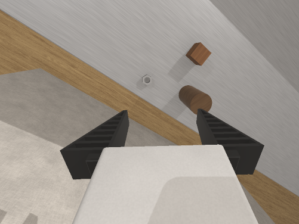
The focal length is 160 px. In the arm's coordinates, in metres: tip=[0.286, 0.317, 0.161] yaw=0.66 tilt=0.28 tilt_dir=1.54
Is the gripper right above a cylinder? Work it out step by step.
Cylinder: pixel (194, 99)
Where the gripper would land: (144, 80)
Gap right in the image ≈ 0.087 m
Gap up in the image ≈ -0.030 m
Image right, in the arm's axes = (cos(yaw), sin(yaw)) = (cos(0.66), sin(0.66)) = (0.790, 0.613)
Image up, in the arm's axes = (-sin(yaw), cos(yaw)) = (-0.613, 0.790)
Move = gap right * image right + gap up * image up = 0.087 * (0.790, 0.613) + (-0.030) * (-0.613, 0.790) = (0.087, 0.030) m
New position = tip + move = (0.286, 0.317) + (0.087, 0.030) = (0.373, 0.347) m
Length of the move = sqrt(0.087^2 + 0.030^2) = 0.092 m
Lined up (within 0.02 m)? 0.092 >= 0.02, so no
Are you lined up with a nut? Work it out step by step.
Nut: pixel (147, 83)
Where the gripper would land: (144, 80)
Gap right in the image ≈ 0.006 m
Gap up in the image ≈ -0.007 m
Image right, in the arm's axes = (cos(yaw), sin(yaw)) = (cos(0.66), sin(0.66)) = (0.790, 0.613)
Image up, in the arm's axes = (-sin(yaw), cos(yaw)) = (-0.613, 0.790)
Move = gap right * image right + gap up * image up = 0.006 * (0.790, 0.613) + (-0.007) * (-0.613, 0.790) = (0.009, -0.002) m
New position = tip + move = (0.286, 0.317) + (0.009, -0.002) = (0.295, 0.315) m
Length of the move = sqrt(0.009^2 + (-0.002)^2) = 0.009 m
Lined up (within 0.02 m)? 0.009 < 0.02, so yes
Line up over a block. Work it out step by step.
Block: pixel (198, 53)
Where the gripper would land: (144, 80)
Gap right in the image ≈ 0.110 m
Gap up in the image ≈ 0.051 m
Image right, in the arm's axes = (cos(yaw), sin(yaw)) = (cos(0.66), sin(0.66)) = (0.790, 0.613)
Image up, in the arm's axes = (-sin(yaw), cos(yaw)) = (-0.613, 0.790)
Move = gap right * image right + gap up * image up = 0.110 * (0.790, 0.613) + 0.051 * (-0.613, 0.790) = (0.056, 0.108) m
New position = tip + move = (0.286, 0.317) + (0.056, 0.108) = (0.342, 0.425) m
Length of the move = sqrt(0.056^2 + 0.108^2) = 0.122 m
Lined up before the move (within 0.02 m)? 0.122 >= 0.02, so no
